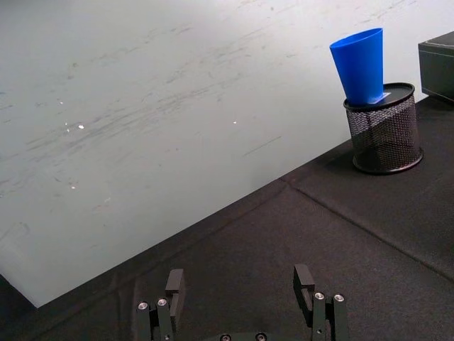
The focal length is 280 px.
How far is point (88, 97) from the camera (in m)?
0.586
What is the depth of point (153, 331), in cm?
13.7
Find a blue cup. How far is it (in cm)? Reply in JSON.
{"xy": [357, 53], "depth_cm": 33.2}
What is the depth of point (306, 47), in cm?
69.2
